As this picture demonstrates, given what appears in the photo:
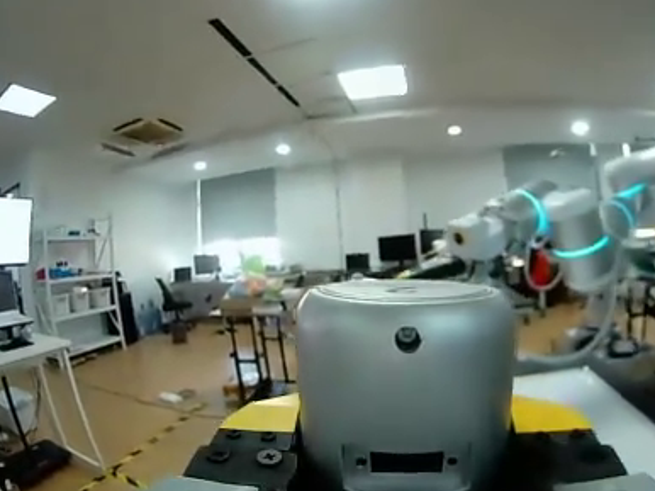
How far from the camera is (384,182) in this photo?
16.426 ft

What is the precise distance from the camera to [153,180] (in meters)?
5.301

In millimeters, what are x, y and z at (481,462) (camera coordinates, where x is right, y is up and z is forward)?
(32, -50, 65)

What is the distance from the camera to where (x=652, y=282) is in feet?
5.321

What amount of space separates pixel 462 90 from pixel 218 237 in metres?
4.101

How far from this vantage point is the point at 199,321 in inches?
215.56

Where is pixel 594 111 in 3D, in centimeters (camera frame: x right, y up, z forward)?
(322.0, 172.6, 333.0)

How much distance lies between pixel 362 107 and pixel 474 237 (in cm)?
363.5

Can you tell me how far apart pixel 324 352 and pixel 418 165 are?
5140mm

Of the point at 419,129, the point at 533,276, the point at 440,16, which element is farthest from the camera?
the point at 419,129

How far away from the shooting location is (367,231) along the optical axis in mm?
5048

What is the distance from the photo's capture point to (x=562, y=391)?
0.533 metres

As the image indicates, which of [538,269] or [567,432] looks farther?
[538,269]

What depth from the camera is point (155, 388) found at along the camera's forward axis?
9.193 ft

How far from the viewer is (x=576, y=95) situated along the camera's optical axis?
3083 mm

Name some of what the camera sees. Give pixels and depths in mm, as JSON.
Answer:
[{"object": "probe", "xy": [404, 454], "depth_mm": 67}]

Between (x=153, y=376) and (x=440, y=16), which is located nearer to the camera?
(x=440, y=16)

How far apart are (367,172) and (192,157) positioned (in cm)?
252.6
